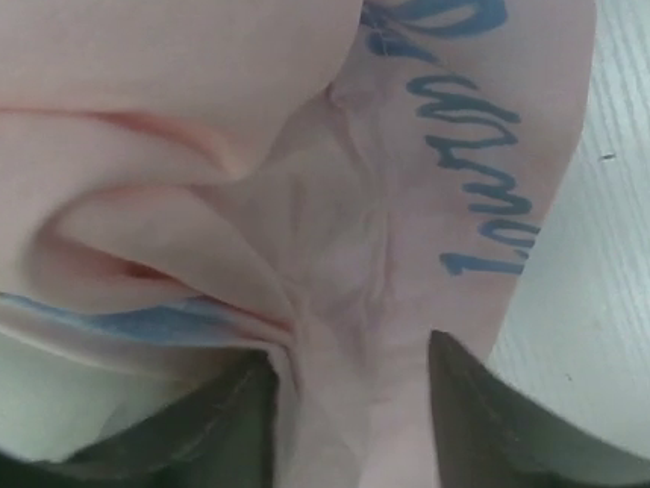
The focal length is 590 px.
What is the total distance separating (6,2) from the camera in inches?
4.77

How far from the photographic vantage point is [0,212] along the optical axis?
129mm

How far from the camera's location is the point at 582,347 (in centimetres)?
20.1

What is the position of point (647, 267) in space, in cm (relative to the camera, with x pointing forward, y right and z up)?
(18.5, 10.5, -0.8)

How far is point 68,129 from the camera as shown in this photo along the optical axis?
130 mm

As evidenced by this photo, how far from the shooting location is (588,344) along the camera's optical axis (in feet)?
0.66

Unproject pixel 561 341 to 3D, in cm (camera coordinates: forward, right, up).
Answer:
(20.2, 8.3, -3.4)

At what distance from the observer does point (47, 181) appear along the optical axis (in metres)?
0.13

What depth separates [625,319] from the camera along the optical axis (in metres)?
0.19

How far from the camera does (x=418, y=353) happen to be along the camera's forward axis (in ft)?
0.57

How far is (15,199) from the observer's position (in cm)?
13.0
